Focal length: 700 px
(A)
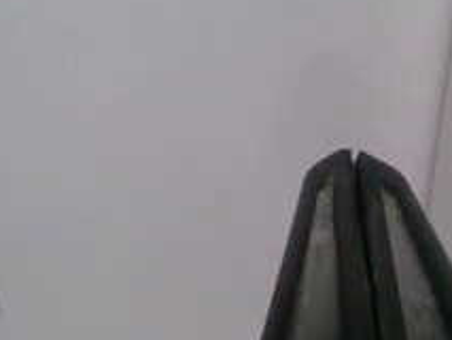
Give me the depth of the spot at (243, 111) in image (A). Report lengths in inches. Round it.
27

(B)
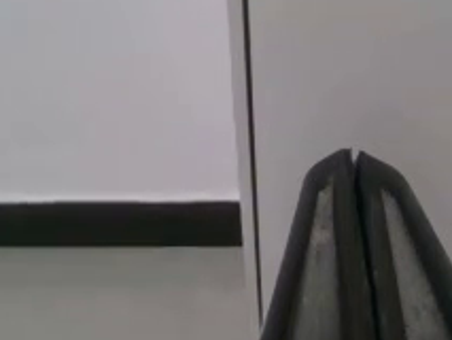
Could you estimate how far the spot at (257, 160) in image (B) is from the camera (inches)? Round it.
19

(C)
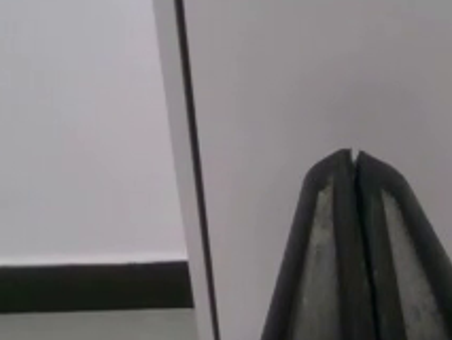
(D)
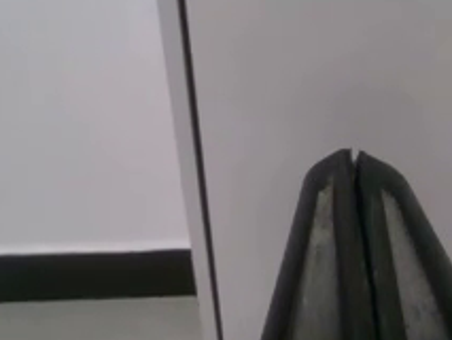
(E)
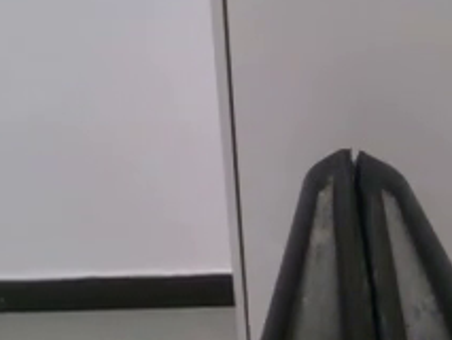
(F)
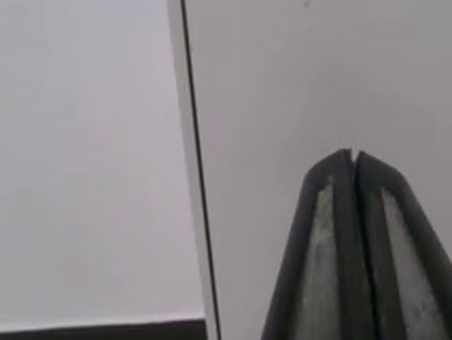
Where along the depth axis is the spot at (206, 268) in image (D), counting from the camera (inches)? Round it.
16

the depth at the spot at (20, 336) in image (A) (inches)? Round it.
37

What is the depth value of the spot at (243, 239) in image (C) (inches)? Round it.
14

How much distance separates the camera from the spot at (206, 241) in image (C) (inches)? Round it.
14

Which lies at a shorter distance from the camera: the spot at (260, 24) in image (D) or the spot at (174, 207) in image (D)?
spot at (260, 24) in image (D)

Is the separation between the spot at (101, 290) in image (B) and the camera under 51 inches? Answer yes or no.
yes

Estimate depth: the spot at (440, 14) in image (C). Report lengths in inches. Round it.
11

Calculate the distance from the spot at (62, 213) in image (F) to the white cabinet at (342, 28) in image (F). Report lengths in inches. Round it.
22

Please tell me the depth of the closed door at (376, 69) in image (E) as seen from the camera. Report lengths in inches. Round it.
22

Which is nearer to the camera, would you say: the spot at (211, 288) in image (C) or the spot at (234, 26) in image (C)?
spot at (234, 26) in image (C)

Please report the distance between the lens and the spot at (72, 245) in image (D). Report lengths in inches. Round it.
30

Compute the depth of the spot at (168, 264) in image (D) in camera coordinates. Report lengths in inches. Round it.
30

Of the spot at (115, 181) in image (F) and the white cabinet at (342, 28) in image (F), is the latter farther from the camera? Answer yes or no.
no

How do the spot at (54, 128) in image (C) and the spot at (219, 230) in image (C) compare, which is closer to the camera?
spot at (219, 230) in image (C)

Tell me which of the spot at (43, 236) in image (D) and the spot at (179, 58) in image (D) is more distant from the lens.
spot at (43, 236) in image (D)

